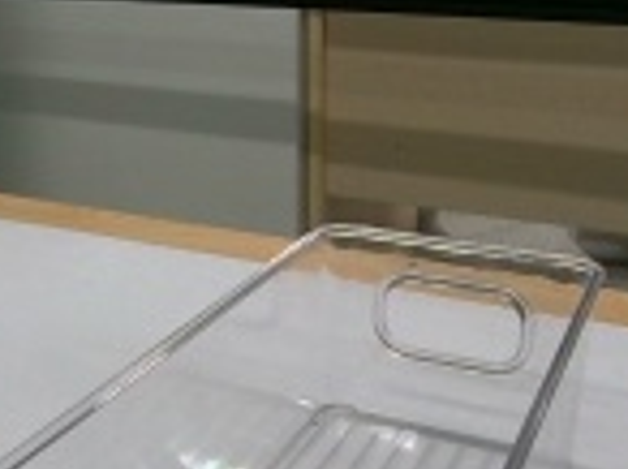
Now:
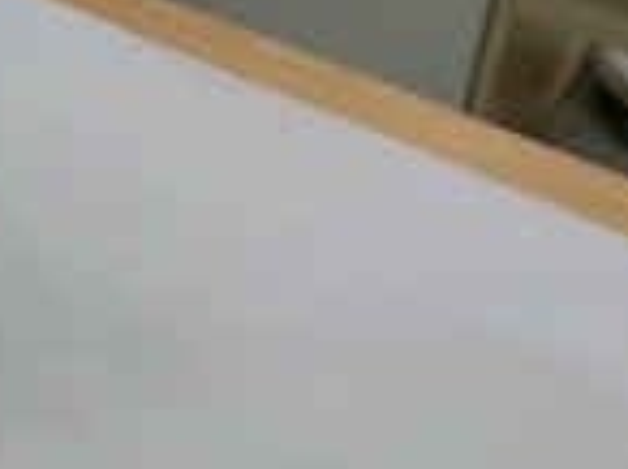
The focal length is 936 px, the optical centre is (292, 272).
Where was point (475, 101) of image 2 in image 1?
hidden
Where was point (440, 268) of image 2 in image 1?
[97, 304]
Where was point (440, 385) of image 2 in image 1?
[68, 372]
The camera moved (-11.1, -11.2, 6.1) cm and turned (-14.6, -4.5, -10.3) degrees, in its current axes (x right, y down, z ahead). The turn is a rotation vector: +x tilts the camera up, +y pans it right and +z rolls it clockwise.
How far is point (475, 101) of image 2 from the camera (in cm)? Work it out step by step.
In image 1: hidden, so can't triangulate
Depth by eye ≈ 159.8 cm
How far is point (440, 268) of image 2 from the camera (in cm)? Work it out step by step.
In image 1: (97, 304)
Lens distortion: small
Without the rotation = (97, 304) rotated by (14.6, 4.5, 10.3) degrees = (187, 35)
Disparity in x = 187 - 440 = -253 px
Pixels from centre = 187 - 292 = -105 px
Depth = (focal length × move right - pixels from centre × move ahead) / disparity = (936 × (-11.1) - (-105) × 6.1) / (-253) = (-10389.6 - (-640.5)) / (-253) = -9749.1 / (-253) = 38.5 cm
